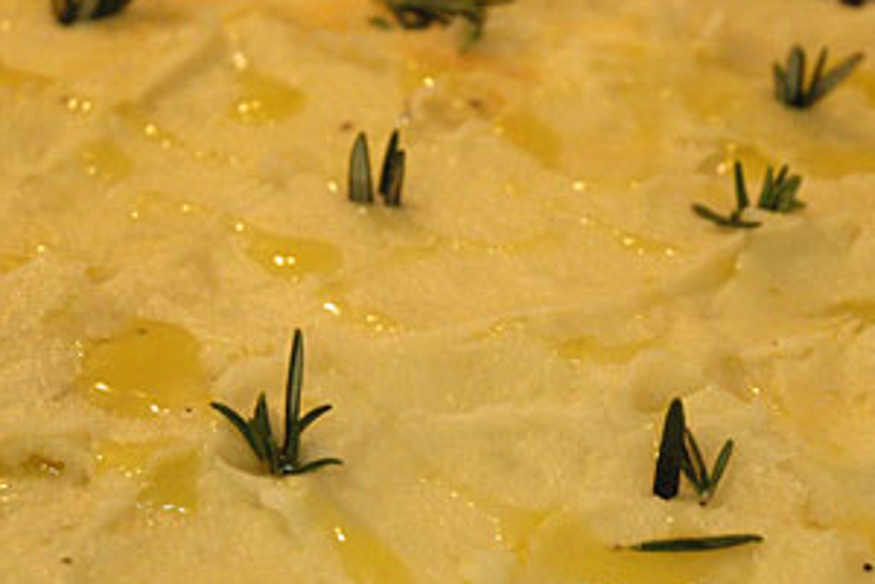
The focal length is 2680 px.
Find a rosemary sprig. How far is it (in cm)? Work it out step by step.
Position in the image: (692, 544)
Endpoints: (616, 547), (762, 538)
Size in pixels = sqrt((762 - 616)^2 + (547 - 538)^2) = 146 px
Real size ≈ 2.4 cm
Distance from the camera = focal length * real size / size in pixels = 2680 * 2.4 / 146 = 44.1 cm
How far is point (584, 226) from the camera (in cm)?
52.5
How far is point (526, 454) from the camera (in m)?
0.46
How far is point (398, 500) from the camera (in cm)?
45.6
